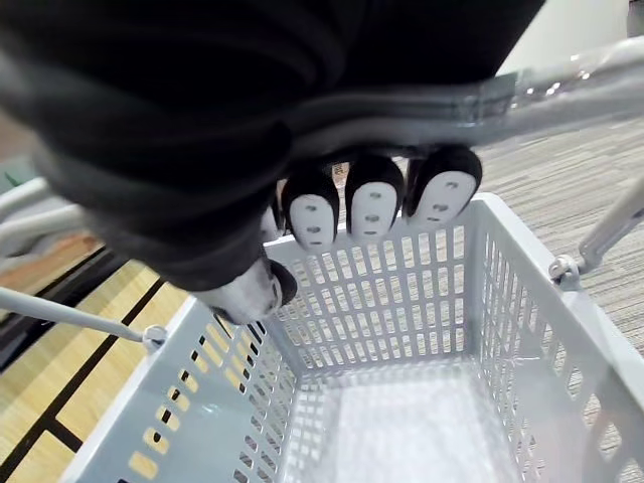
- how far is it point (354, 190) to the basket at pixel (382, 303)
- 9.6 inches
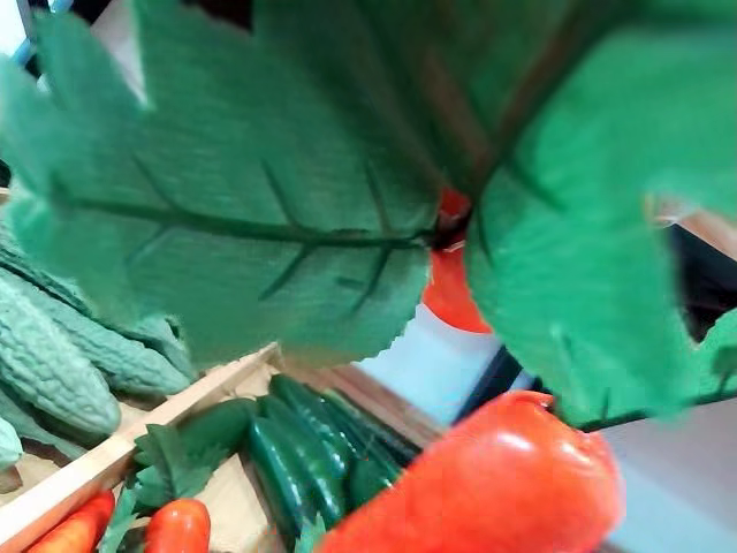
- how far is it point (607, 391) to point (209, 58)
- 3.3 inches
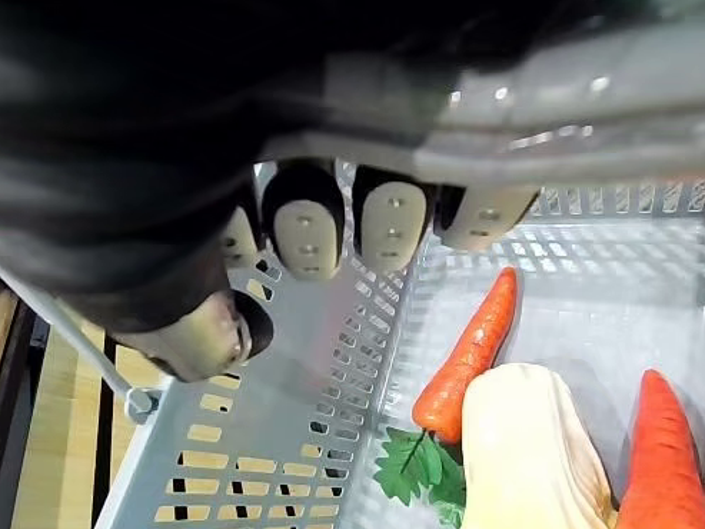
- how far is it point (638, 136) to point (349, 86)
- 1.4 inches
